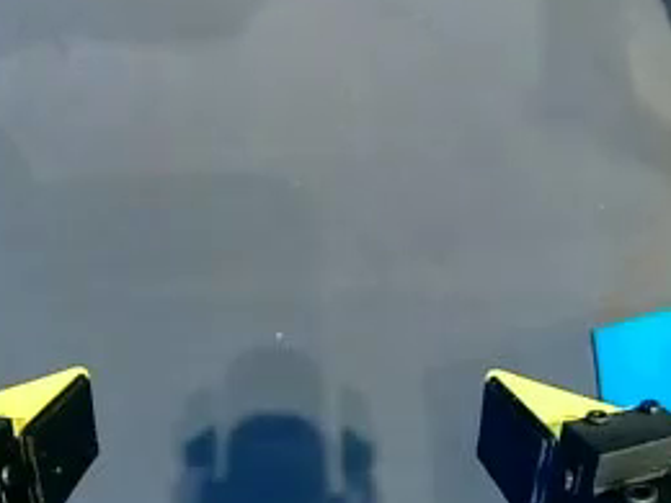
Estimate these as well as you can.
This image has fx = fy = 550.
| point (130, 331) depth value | 0.37 meters |
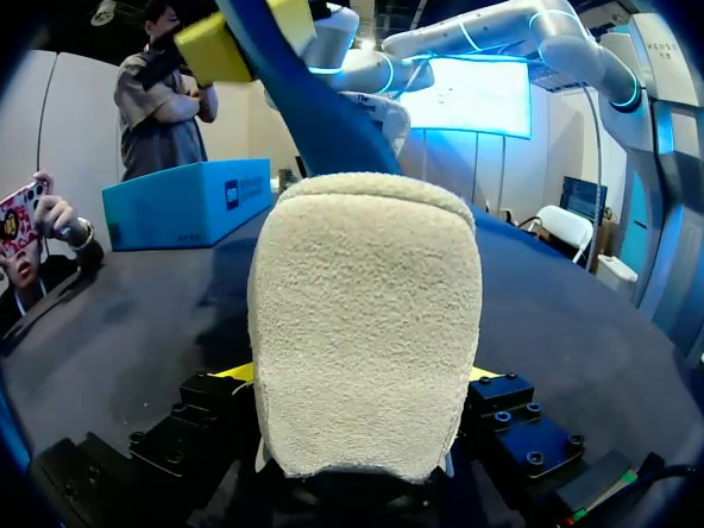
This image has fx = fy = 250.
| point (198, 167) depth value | 0.31 meters |
